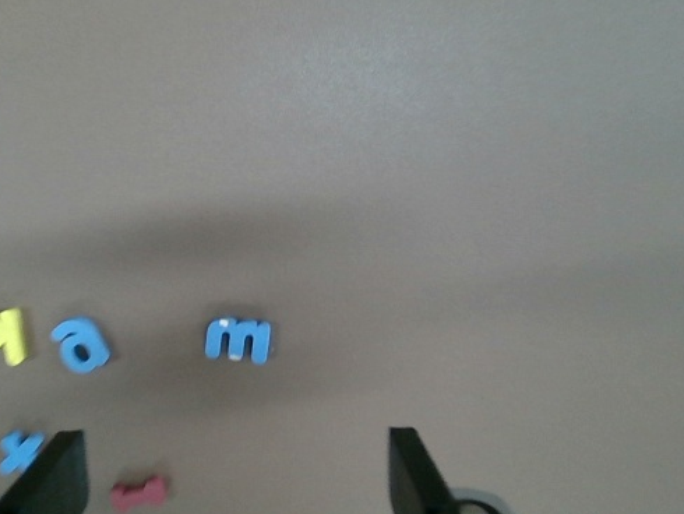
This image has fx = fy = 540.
The sideways correction needed to align the end effector with the yellow letter at pixel column 4, row 326 is 145 millimetres left.
Right now, the blue letter at pixel column 246, row 330 is 153 millimetres from the gripper tips.
The along-axis distance from the fingertips to the yellow letter at pixel column 4, row 326 works out to 154 millimetres.
